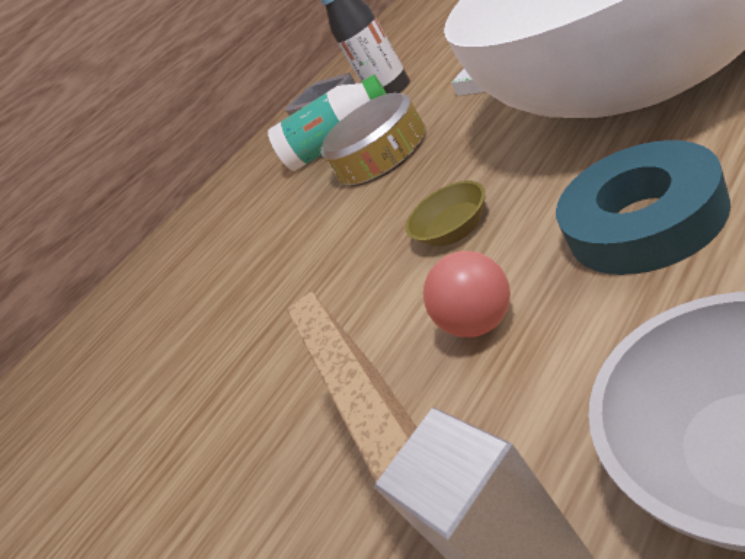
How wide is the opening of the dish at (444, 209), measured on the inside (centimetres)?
4.8 cm
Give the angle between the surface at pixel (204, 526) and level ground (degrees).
0°
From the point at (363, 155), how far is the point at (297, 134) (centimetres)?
12.6 cm
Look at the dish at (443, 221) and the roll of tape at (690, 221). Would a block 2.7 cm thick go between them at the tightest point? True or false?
True
